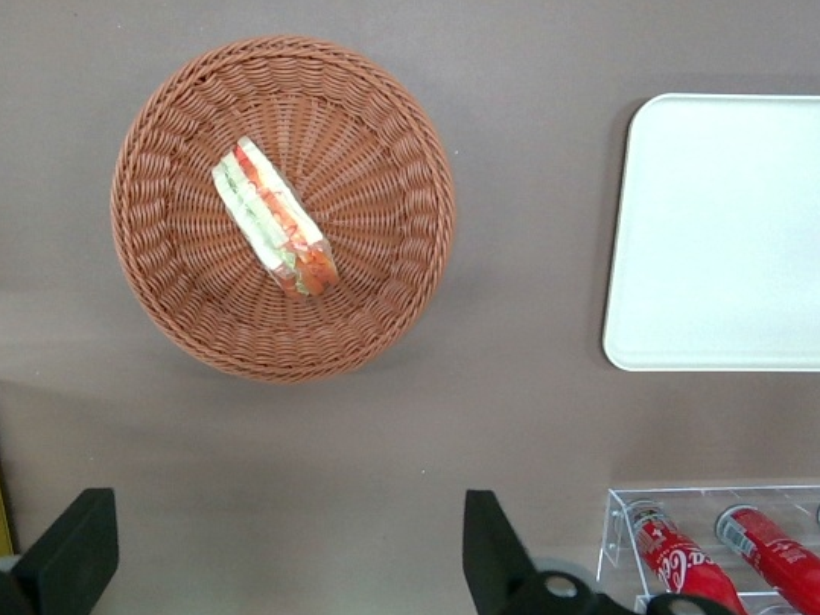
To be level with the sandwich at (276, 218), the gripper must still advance 306 millimeters.
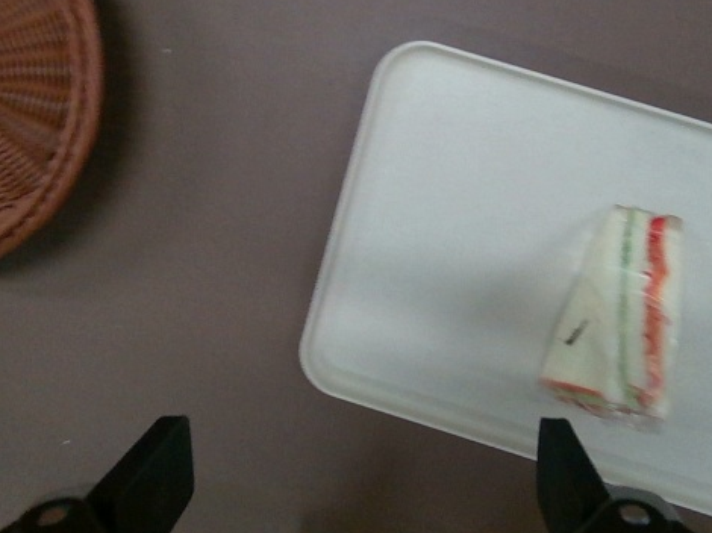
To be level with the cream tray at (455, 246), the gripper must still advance 262 millimeters.
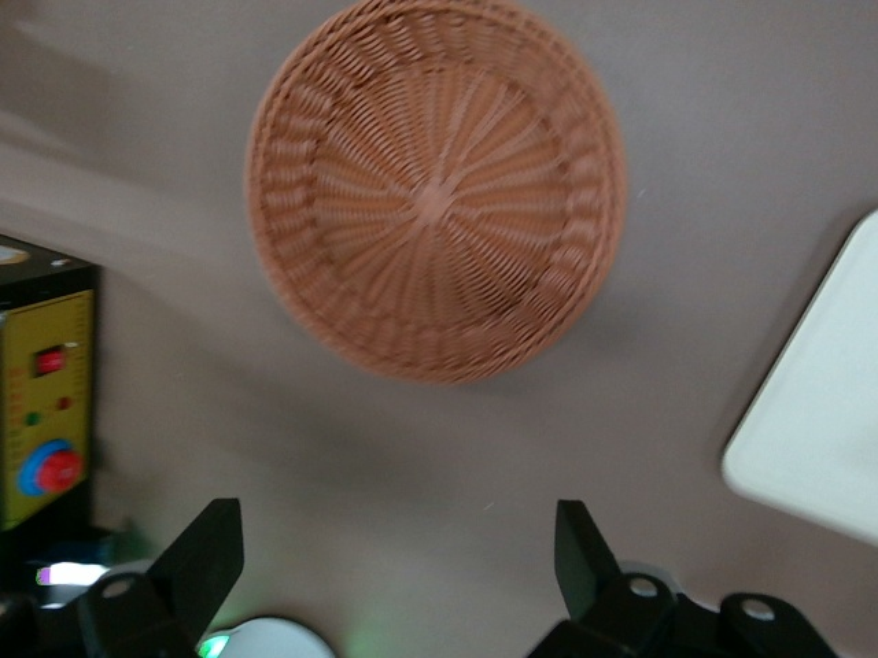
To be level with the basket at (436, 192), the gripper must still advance 303 millimeters.
